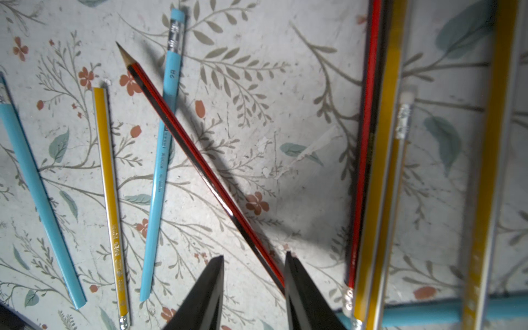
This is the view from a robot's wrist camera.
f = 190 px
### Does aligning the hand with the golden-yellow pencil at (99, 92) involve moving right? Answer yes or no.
No

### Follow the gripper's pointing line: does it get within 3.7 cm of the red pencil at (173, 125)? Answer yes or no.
No

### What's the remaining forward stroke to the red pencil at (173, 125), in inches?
1.5 in

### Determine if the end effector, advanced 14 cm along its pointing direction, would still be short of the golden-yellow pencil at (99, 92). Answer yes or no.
No

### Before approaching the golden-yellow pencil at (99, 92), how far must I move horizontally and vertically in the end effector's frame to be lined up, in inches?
3.9 in left; 2.8 in up

